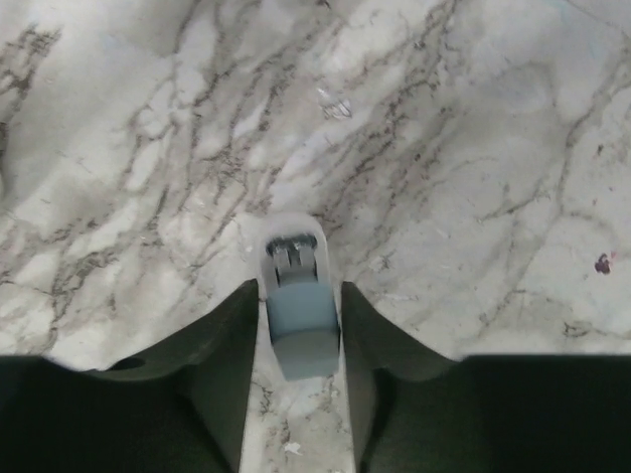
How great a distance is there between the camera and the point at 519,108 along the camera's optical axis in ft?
0.552

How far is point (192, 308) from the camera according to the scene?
17.9 cm

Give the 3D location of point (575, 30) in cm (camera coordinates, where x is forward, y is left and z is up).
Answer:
(16.3, -10.8, 8.6)

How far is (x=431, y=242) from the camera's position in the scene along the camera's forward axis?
0.177m

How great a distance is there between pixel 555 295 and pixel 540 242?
28 mm

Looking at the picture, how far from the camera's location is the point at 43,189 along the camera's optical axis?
0.552 feet

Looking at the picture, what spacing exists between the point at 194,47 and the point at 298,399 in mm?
163

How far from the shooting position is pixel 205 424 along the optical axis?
89 millimetres

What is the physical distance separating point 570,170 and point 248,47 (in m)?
0.149

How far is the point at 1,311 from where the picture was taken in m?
0.177

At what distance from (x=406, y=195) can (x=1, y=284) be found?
0.184 m

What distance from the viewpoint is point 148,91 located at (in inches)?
6.40

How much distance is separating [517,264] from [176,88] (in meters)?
0.169

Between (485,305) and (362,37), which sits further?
(485,305)

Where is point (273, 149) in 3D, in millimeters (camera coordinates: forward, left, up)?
(168, 18, 37)

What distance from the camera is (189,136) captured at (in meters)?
0.166

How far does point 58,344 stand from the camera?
0.180 metres

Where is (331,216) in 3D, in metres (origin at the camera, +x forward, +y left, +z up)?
(0.174, -0.007, 0.009)

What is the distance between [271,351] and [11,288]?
120 millimetres
